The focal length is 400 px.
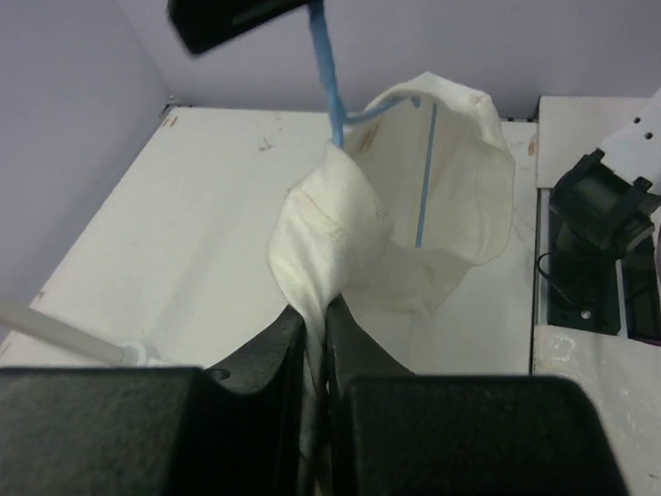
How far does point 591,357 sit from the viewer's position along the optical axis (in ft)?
1.38

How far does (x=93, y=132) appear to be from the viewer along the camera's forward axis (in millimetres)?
706

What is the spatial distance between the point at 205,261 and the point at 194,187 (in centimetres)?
16.3

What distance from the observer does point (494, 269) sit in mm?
504

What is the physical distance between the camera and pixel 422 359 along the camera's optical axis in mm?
460

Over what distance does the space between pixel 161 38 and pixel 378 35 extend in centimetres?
42.4

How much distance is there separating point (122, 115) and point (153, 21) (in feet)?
0.59

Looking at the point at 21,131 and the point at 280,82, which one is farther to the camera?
the point at 280,82

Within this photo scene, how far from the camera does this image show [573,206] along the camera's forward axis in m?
0.39

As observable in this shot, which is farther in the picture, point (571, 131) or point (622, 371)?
point (571, 131)

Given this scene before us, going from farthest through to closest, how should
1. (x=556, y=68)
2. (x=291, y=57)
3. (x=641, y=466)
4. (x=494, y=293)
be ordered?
(x=291, y=57), (x=556, y=68), (x=494, y=293), (x=641, y=466)

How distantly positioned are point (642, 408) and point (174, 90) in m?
0.95

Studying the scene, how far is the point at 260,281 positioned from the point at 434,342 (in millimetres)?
246

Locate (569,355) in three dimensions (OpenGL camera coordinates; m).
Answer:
(0.248, -0.112, -0.426)

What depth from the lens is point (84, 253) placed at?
2.132 feet

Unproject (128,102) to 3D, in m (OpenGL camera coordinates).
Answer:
(-0.401, 0.285, -0.766)

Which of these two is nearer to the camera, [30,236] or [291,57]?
[30,236]

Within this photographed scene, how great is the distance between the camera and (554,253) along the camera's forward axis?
480mm

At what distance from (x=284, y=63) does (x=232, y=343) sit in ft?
1.67

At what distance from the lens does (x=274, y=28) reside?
677 millimetres

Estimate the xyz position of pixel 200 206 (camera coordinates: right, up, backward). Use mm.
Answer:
(-224, 74, -662)

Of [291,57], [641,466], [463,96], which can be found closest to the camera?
[463,96]

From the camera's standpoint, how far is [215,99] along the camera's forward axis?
2.791 feet
